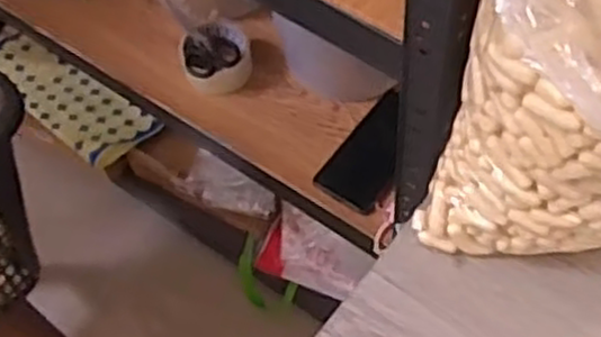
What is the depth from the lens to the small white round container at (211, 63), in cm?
104.7
